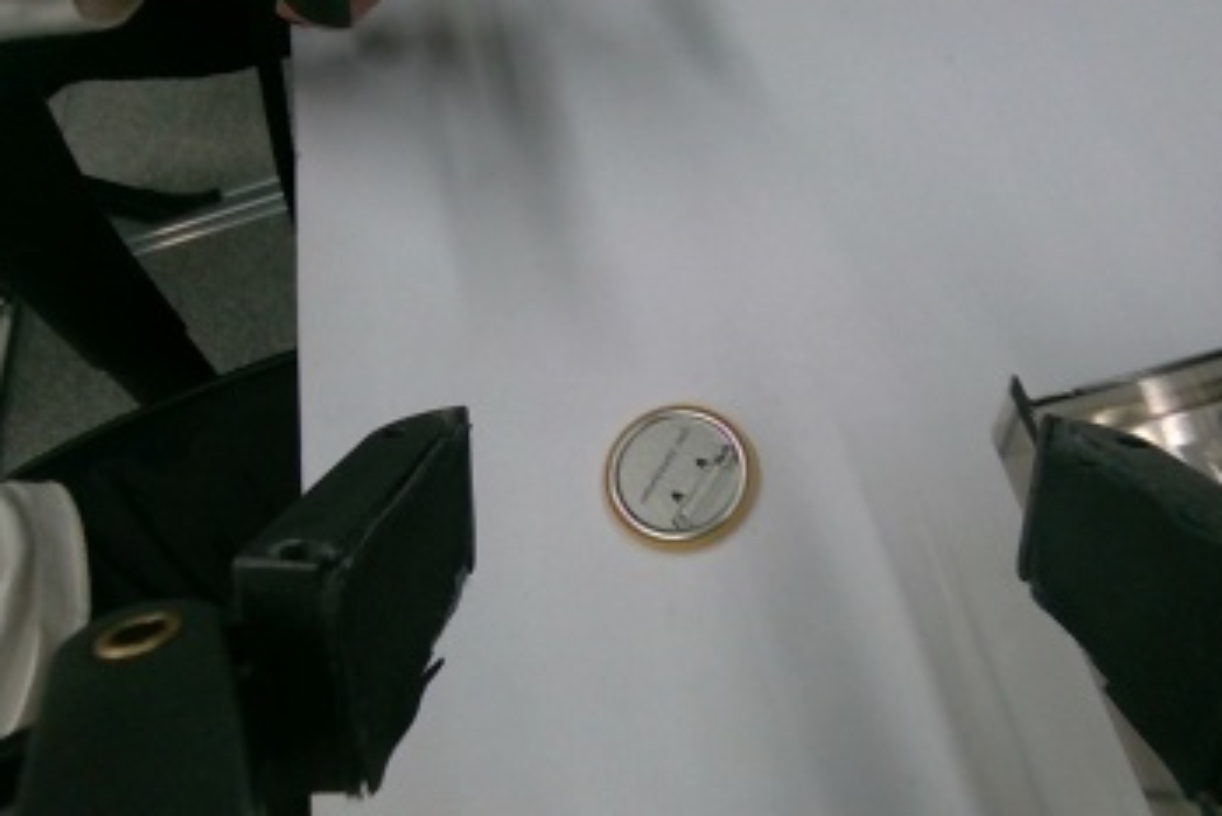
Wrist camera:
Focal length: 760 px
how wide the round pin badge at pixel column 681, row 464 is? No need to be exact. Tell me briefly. The round pin badge at pixel column 681, row 464 measures 4 cm across.
